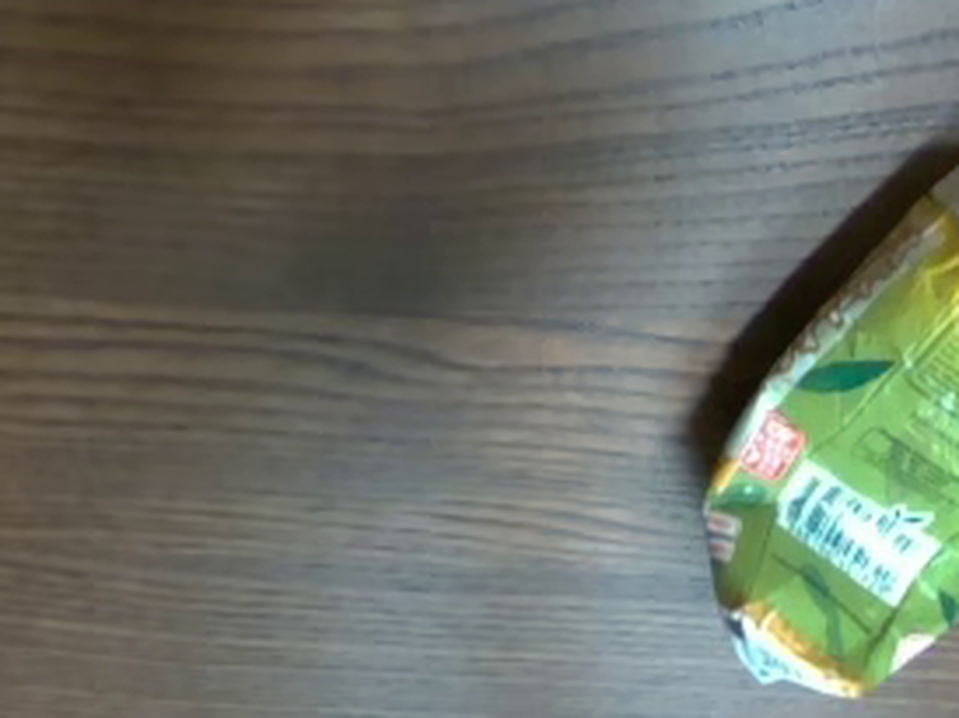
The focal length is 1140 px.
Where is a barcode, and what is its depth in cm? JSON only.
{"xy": [873, 541], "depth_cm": 26.2}
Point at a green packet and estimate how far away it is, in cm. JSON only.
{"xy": [943, 387], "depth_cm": 24.4}
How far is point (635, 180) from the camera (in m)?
0.28
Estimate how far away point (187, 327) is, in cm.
28.8
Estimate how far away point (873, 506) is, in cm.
26.0
